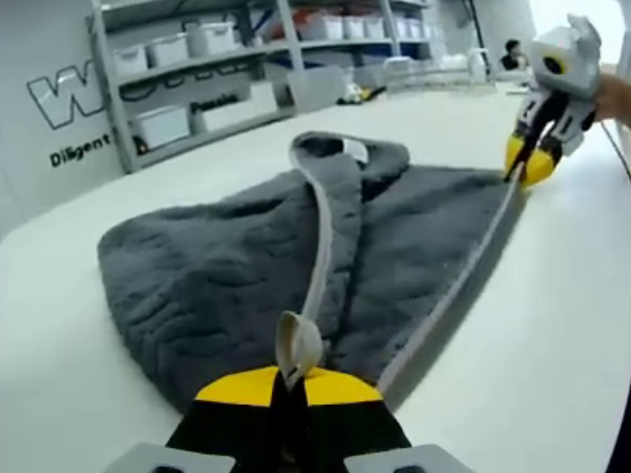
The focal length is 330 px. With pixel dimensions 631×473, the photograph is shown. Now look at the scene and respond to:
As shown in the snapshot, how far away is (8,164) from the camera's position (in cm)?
161.8

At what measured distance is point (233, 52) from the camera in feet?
7.06

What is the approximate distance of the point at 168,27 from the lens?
2.31m

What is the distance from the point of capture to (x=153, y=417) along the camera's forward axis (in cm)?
13.7

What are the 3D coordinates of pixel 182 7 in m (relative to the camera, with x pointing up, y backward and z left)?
(1.911, -2.090, 1.065)

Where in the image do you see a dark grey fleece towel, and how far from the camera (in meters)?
(216,271), 0.194 meters

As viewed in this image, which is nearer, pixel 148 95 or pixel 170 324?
pixel 170 324

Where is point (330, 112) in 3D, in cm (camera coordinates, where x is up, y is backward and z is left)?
(47.8, -121.8, -6.3)

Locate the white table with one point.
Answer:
(14, 364)

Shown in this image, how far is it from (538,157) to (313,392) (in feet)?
1.03

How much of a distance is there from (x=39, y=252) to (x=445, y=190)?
61.9cm

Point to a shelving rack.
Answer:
(247,38)

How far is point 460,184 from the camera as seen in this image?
0.30m

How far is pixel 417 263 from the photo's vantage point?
21.0 centimetres

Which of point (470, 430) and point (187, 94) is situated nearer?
point (470, 430)

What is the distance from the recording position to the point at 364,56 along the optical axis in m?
3.75

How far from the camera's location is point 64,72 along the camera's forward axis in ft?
5.90

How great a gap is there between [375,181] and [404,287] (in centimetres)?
16.7

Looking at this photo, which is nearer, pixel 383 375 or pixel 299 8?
pixel 383 375
